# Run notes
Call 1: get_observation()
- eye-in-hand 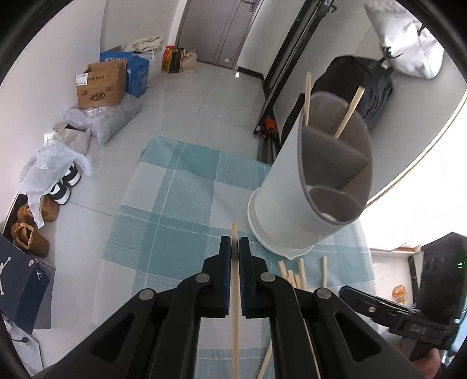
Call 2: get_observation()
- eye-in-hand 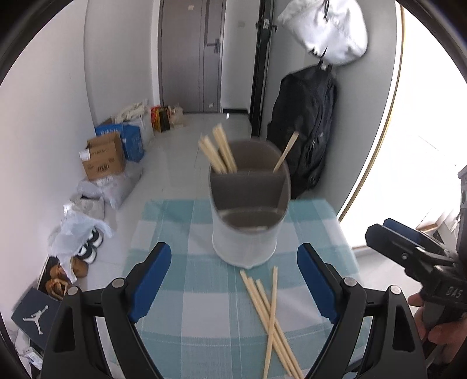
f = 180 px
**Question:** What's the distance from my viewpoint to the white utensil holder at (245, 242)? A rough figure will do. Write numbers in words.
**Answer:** Twenty-four centimetres.

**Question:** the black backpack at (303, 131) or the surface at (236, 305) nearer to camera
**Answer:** The surface at (236, 305).

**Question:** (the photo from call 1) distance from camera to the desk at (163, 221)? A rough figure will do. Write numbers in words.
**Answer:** Twenty centimetres.

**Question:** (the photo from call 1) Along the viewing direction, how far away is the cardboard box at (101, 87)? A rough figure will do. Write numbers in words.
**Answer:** Fifty-nine centimetres.

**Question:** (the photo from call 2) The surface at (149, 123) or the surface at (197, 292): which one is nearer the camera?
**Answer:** The surface at (197, 292).

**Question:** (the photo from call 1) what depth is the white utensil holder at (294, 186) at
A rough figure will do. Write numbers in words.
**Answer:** Fifteen centimetres.

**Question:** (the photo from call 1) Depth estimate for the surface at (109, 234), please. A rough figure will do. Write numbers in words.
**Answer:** Seventeen centimetres.

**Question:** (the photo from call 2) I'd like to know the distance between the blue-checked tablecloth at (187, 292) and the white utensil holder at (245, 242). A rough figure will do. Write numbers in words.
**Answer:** Thirteen centimetres.

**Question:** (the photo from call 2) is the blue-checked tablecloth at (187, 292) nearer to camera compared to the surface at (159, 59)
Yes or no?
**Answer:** Yes.

